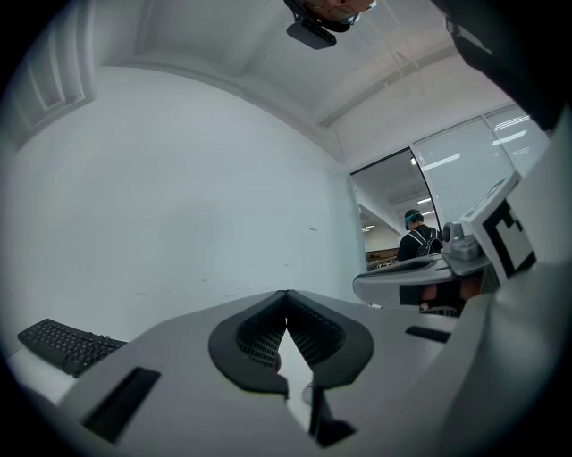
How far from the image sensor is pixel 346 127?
224.9cm

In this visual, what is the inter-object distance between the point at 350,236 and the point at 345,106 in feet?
8.48

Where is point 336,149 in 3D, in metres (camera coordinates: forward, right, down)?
(2.448, 1.020, -1.583)

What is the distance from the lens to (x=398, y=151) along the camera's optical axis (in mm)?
1659

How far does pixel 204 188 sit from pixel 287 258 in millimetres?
648

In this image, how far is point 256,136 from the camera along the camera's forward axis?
0.93 m

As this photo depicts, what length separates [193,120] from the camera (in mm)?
620

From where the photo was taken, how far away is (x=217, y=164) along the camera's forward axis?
69.4cm

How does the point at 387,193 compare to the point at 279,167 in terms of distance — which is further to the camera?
the point at 387,193

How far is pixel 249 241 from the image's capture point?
73.8cm

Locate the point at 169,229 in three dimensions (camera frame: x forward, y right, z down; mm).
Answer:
(493, -525, 14)

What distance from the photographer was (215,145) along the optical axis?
703 mm

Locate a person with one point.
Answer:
(418, 240)

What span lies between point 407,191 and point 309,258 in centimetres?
427.4

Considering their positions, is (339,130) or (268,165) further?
(339,130)

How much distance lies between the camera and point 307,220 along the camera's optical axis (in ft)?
3.57

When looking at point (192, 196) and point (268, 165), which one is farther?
point (268, 165)

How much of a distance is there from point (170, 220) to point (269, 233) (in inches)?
21.24

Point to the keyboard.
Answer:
(68, 343)
